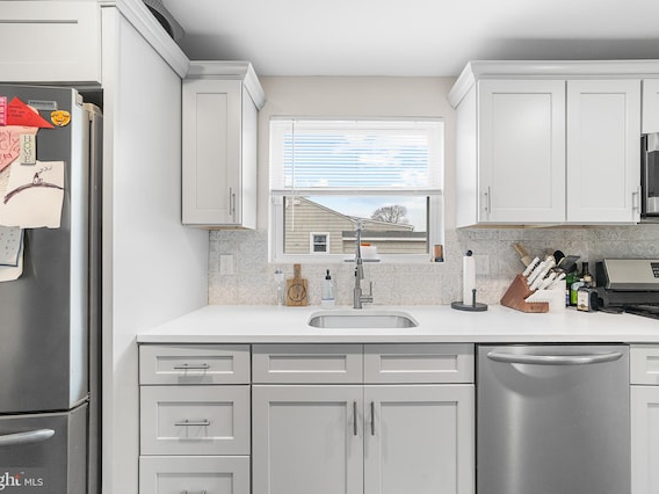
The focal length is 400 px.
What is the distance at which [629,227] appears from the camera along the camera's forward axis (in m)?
2.28

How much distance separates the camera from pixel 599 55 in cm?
213

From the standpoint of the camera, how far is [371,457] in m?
1.56

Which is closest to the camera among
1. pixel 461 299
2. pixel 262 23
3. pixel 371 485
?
pixel 371 485

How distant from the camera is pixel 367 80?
2364 millimetres

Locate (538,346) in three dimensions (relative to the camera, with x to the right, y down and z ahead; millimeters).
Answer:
(833, 394, 1565)

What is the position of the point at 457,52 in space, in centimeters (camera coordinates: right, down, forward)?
(68, -103, 209)

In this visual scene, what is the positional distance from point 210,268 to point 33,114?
1.25 m

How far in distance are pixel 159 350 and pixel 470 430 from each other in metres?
1.26

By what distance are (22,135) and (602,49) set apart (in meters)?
2.63

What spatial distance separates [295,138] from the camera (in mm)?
2420

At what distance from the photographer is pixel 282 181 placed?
2.43m

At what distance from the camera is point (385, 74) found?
234 cm

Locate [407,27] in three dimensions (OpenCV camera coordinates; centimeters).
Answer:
(37, -103, 187)

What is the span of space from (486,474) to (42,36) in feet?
7.49

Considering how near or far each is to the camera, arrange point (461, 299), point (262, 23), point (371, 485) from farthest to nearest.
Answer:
point (461, 299)
point (262, 23)
point (371, 485)

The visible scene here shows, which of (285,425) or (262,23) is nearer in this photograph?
(285,425)

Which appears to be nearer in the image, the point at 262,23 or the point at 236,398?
the point at 236,398

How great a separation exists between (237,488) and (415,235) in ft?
5.34

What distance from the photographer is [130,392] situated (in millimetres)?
1510

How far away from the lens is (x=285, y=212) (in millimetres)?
2480

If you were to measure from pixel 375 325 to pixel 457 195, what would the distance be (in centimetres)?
89
